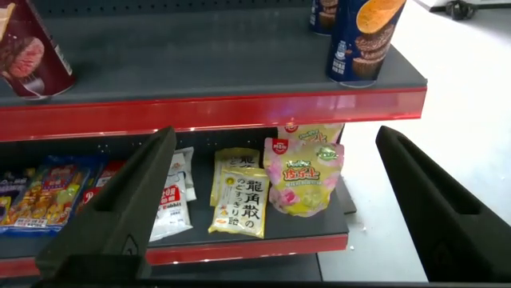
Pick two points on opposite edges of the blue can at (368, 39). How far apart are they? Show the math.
True size ≈ 6.4 cm
Edge pixels: (334, 28), (389, 47)
Size in the image = √((389 − 334)² + (47 − 28)²) = 58 px
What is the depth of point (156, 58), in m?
0.38
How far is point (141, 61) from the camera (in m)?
0.37
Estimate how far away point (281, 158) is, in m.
0.58
